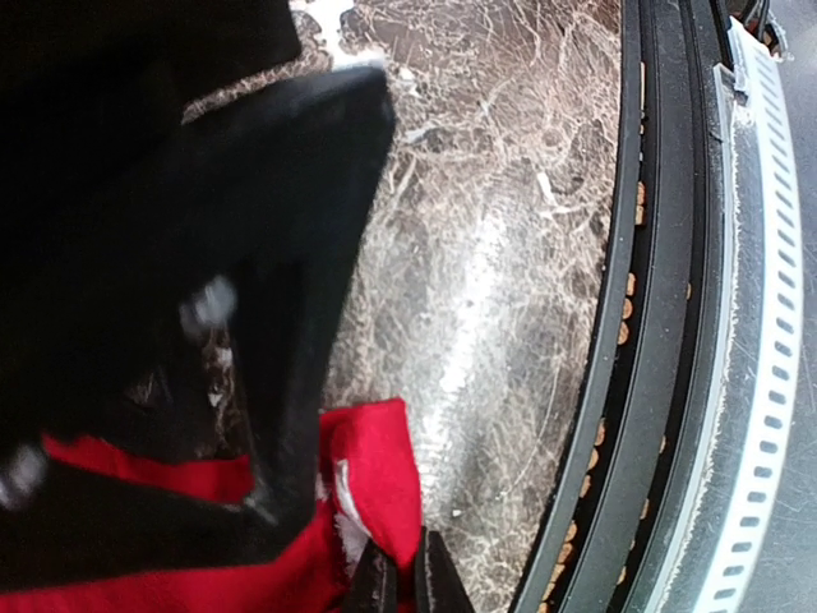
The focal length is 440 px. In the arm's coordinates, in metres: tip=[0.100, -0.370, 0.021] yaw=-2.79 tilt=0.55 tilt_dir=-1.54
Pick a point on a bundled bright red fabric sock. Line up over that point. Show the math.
Bundled bright red fabric sock: at (367, 488)
Where the gripper would land: (393, 509)
Gap right in the picture ≈ -0.009 m
Gap up in the picture ≈ 0.014 m
Picture right, in the arm's axes = (cos(yaw), sin(yaw)) = (cos(-2.79), sin(-2.79)) = (-0.939, -0.344)
Picture up, in the arm's axes = (-sin(yaw), cos(yaw)) = (0.344, -0.939)
Move = gap right * picture right + gap up * picture up = -0.009 * (-0.939, -0.344) + 0.014 * (0.344, -0.939) = (0.013, -0.010) m
New position = tip + move = (0.100, -0.370) + (0.013, -0.010) = (0.113, -0.380) m
Distance to move = sqrt(0.013^2 + (-0.010)^2) = 0.016 m
Lined up before the move (within 0.02 m)? 0.016 < 0.02, so yes
